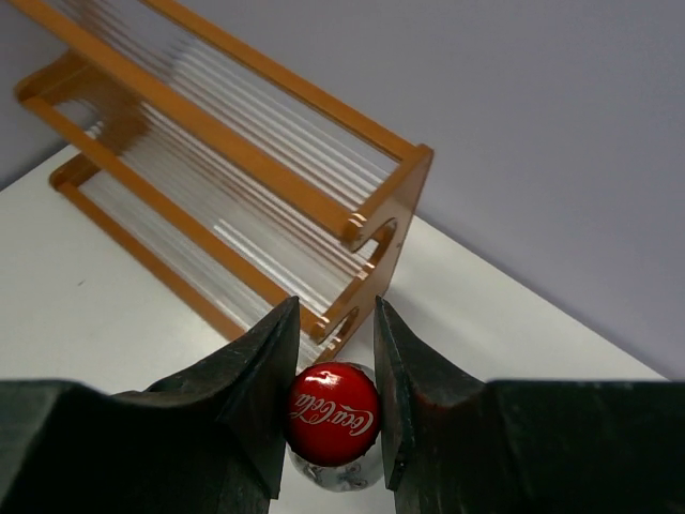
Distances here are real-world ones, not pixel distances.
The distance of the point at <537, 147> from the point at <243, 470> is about 18 in.
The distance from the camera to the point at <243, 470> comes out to 3 in.
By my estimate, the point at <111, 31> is 16 in from the camera.
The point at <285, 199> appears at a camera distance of 12 in.
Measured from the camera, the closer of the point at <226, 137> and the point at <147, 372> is the point at <226, 137>.
